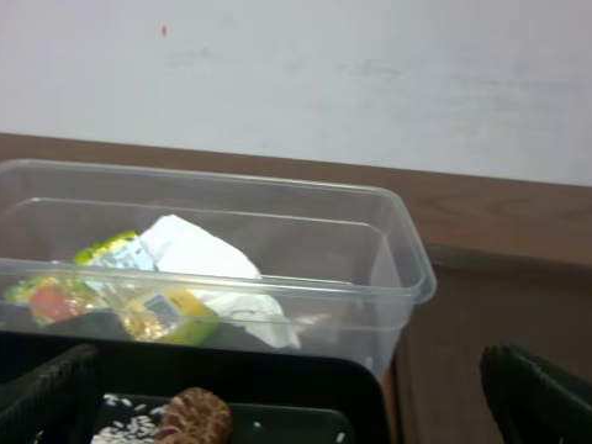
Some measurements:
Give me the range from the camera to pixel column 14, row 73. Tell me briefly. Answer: Looks like 57 centimeters.
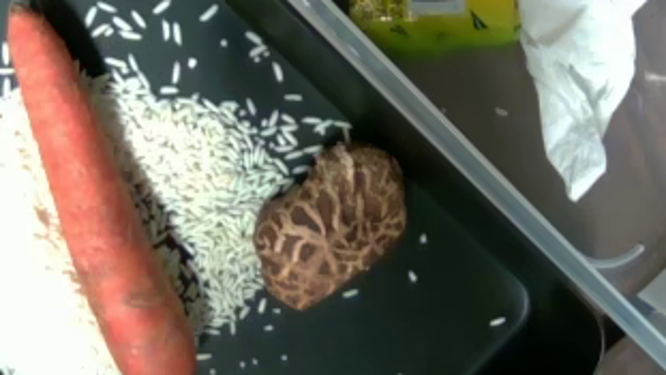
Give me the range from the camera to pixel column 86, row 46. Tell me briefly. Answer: Looks like 23 centimeters.
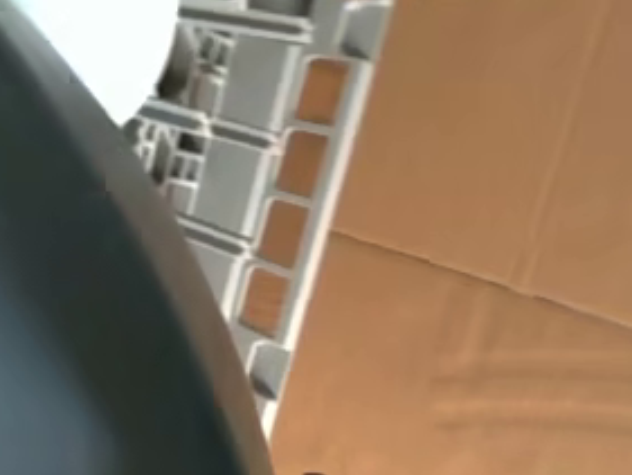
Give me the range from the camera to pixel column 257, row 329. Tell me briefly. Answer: Looks like 41 centimeters.
